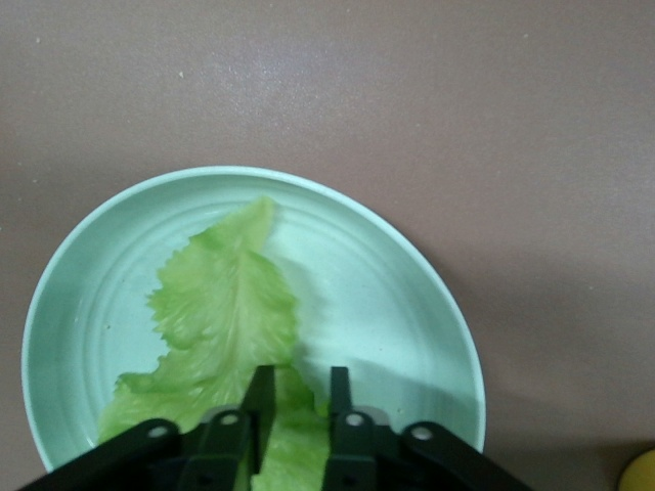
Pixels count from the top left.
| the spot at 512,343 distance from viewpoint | 17.0 cm |
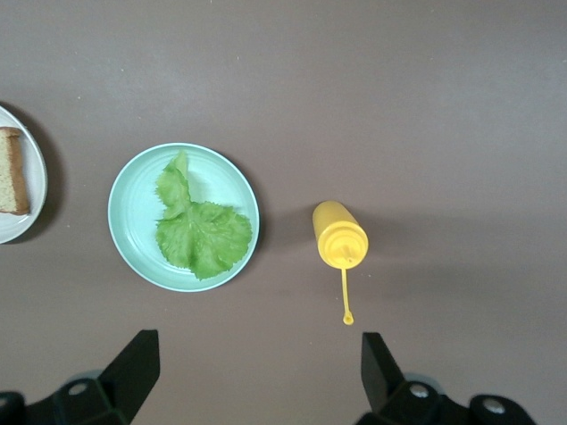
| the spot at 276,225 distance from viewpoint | 47.0 cm |
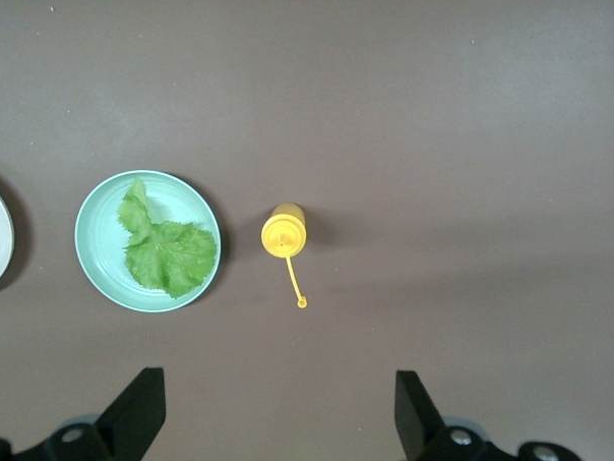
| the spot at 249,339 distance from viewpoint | 58.9 cm |
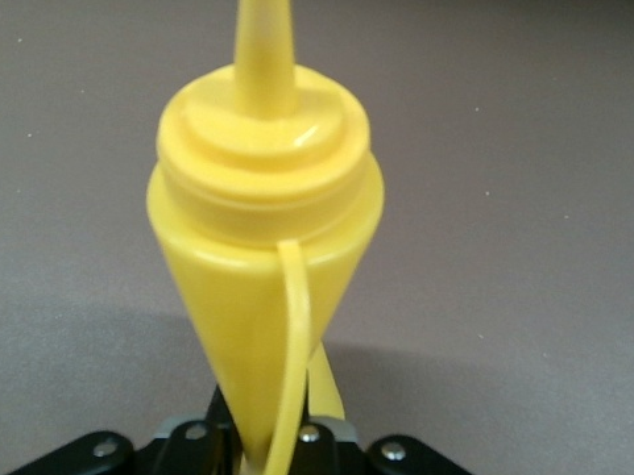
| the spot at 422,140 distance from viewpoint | 26.8 cm |
